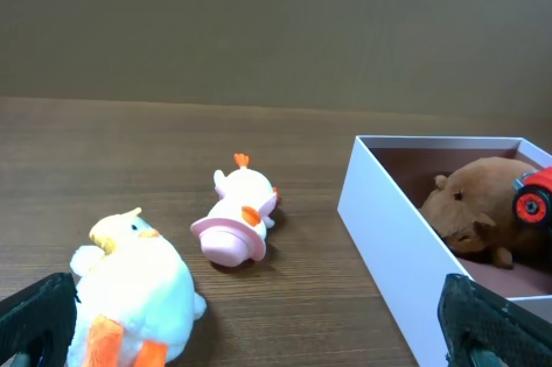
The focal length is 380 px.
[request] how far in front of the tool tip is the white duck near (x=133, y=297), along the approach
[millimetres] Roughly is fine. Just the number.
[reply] 84
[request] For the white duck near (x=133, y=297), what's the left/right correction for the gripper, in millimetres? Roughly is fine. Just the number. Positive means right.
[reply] -70
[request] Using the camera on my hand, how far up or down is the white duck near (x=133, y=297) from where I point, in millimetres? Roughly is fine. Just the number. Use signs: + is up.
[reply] -90
